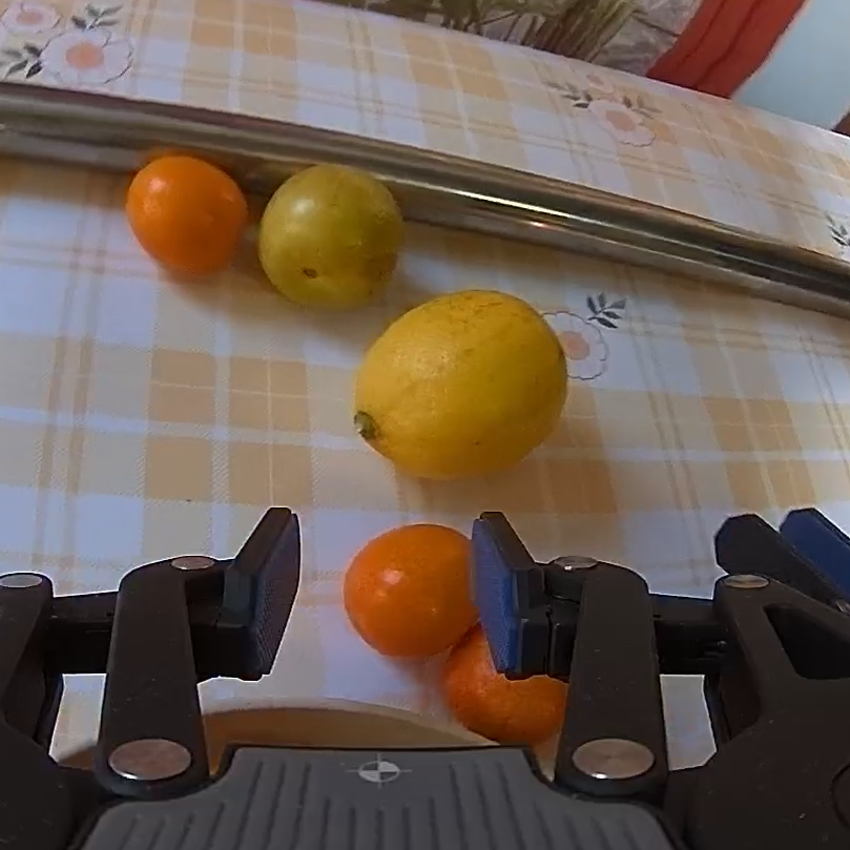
Q: From what you can see, is the big lemon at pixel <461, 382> narrow enough to fit between fingers opened to 4.5 centimetres?
A: no
Q: which way does the big lemon need to move to get to the greenish fruit at pixel <333, 221>? left or right?
A: left
Q: Is the measured width of the greenish fruit at pixel <333, 221> below 3 centimetres?
A: no
Q: Toward the orange at pixel <409, 605>, how far does the greenish fruit at pixel <333, 221> need to go in each camera direction: left/right, up/down, forward/back? Use cm. Positive means right and up and forward.
A: [2.1, -10.2, -4.5]
Q: Considering only the vertical axis of the image, is the big lemon down or up from the orange at pixel <409, 605>?
A: up
